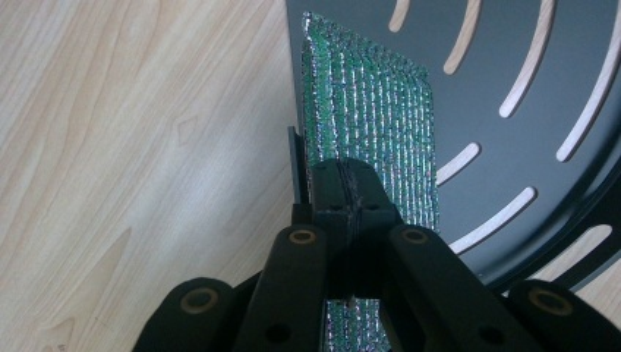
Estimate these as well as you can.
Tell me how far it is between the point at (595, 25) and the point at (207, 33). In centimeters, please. Approx. 22.4 cm
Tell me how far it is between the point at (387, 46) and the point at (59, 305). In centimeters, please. Approx. 26.7 cm
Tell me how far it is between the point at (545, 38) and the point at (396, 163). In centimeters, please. Approx. 12.1 cm
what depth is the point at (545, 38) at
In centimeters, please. Approx. 17.9 cm
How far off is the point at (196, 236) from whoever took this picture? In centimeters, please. Approx. 20.0 cm
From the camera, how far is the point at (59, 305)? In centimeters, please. Approx. 20.8 cm
